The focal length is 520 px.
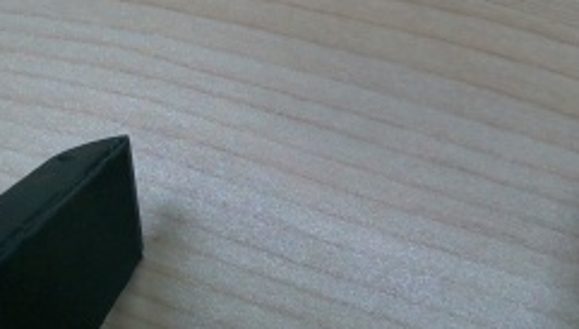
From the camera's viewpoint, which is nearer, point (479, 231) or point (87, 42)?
point (479, 231)

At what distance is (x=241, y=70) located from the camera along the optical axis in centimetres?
11.5

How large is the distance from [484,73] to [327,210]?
46 millimetres

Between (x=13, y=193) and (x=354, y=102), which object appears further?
(x=354, y=102)

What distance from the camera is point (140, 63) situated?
11.8cm

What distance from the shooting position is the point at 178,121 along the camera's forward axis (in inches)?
4.42

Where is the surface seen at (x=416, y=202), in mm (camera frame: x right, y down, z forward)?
(25, 7, 101)

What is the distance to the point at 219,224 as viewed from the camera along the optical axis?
4.05 inches

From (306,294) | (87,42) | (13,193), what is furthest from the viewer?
(87,42)

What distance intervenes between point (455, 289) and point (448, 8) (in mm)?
64

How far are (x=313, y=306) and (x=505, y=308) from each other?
0.112 ft

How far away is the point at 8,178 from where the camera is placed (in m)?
0.111

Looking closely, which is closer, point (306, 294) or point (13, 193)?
point (13, 193)

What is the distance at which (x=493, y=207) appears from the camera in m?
0.099

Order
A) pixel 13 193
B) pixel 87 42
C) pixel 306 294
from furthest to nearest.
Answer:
pixel 87 42 → pixel 306 294 → pixel 13 193

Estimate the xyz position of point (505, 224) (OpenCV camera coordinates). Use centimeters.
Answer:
(4.1, 1.2, 9.7)

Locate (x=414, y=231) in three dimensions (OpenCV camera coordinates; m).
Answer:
(0.024, 0.013, 0.098)

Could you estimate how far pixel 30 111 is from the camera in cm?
11.6

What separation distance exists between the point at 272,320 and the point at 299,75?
5.1cm

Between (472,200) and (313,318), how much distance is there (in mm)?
37

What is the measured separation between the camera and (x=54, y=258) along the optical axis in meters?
0.067

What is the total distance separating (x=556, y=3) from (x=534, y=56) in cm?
1.7

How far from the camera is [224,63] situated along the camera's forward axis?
0.382ft
